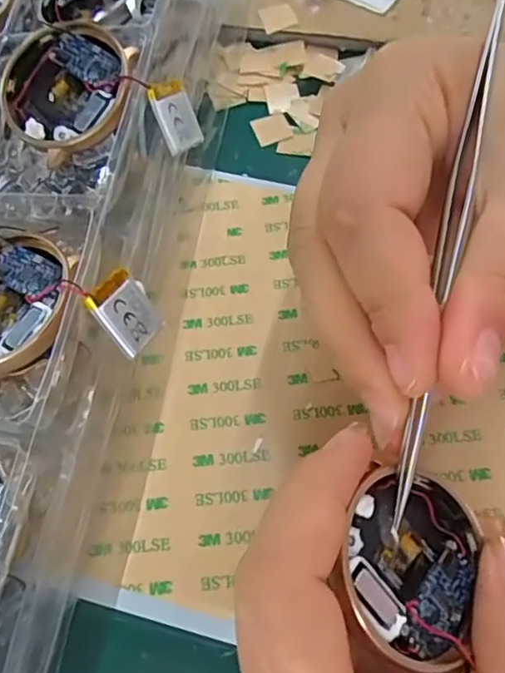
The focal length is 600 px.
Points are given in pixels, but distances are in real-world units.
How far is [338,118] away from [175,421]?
4.46 inches

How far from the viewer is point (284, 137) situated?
0.862ft

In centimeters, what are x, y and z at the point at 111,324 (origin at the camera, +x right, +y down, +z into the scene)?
(-3.9, -0.3, 16.4)

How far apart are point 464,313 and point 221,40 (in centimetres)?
21.4

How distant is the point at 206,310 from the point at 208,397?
3.5cm

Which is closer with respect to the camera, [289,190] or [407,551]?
[407,551]

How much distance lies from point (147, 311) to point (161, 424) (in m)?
0.052

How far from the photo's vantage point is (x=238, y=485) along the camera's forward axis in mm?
201

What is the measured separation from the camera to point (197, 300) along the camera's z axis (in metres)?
0.231

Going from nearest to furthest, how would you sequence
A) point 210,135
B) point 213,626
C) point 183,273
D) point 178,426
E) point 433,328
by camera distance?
point 433,328, point 213,626, point 178,426, point 183,273, point 210,135

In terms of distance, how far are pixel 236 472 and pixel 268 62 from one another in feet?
0.614

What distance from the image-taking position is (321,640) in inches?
4.39

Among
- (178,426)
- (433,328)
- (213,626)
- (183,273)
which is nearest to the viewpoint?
(433,328)

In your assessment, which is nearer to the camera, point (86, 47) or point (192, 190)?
point (86, 47)

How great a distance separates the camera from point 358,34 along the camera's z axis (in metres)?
0.275

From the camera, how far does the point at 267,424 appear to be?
21.0 cm

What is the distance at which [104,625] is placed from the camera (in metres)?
0.184

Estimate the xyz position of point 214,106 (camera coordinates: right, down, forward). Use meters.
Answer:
(-0.017, -0.104, 0.271)

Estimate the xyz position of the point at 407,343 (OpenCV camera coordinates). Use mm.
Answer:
(33, 1, 131)

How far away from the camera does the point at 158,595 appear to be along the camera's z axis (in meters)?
0.187

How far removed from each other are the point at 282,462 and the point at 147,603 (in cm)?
6.2

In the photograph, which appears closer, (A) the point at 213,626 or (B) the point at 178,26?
(A) the point at 213,626

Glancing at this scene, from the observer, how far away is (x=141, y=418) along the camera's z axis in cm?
21.2
